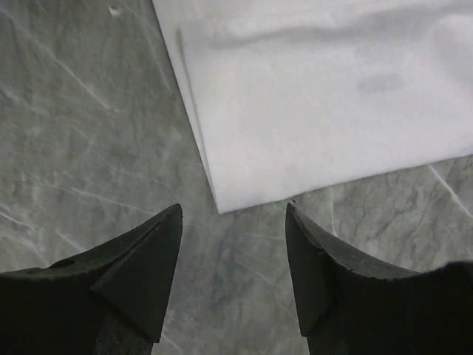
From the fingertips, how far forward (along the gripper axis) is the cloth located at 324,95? About 0.077 meters, forward only.
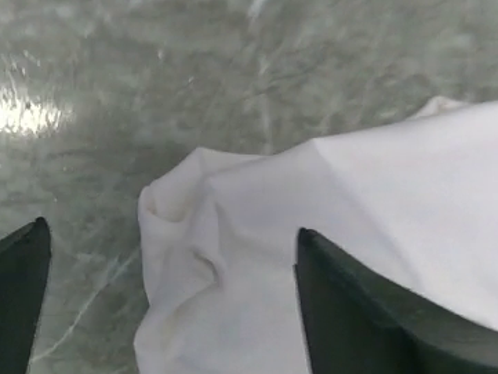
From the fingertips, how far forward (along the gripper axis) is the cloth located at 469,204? About 0.107 meters, forward only.
